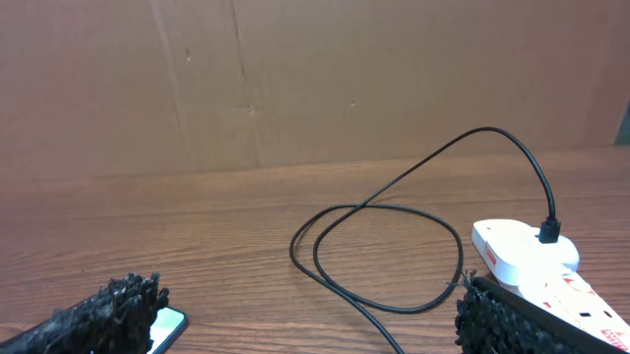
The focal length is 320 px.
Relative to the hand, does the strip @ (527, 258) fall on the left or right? right
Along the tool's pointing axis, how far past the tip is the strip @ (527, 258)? around 0.149 meters
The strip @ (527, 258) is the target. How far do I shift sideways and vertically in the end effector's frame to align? right: 0.185 meters and down: 0.108 meters
